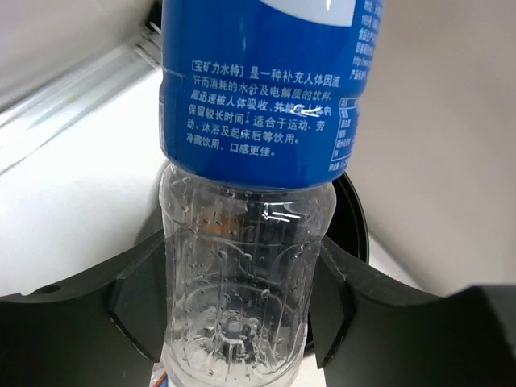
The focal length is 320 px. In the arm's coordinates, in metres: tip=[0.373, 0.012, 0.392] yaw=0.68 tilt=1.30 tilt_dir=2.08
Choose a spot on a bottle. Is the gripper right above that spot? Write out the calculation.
Bottle: pixel (266, 76)
Going straight down, the gripper lands at: (111, 288)
Offset right in the picture ≈ -0.037 m, ignoring height (the point only appears right of the landing spot because of the viewpoint)
Offset up in the picture ≈ 0.015 m
Picture right, in the arm's axes = (cos(yaw), sin(yaw)) = (cos(0.68), sin(0.68)) = (0.778, 0.629)
Picture up, in the arm's axes = (-sin(yaw), cos(yaw)) = (-0.629, 0.778)
Move = offset right × picture right + offset up × picture up = -0.037 × (0.778, 0.629) + 0.015 × (-0.629, 0.778) = (-0.038, -0.012) m
New position = tip + move = (0.373, 0.012) + (-0.038, -0.012) = (0.335, 0.000) m
Distance to move = √((-0.038)² + (-0.012)²) = 0.040 m
Lined up (within 0.02 m)? 0.040 ≥ 0.02, so no
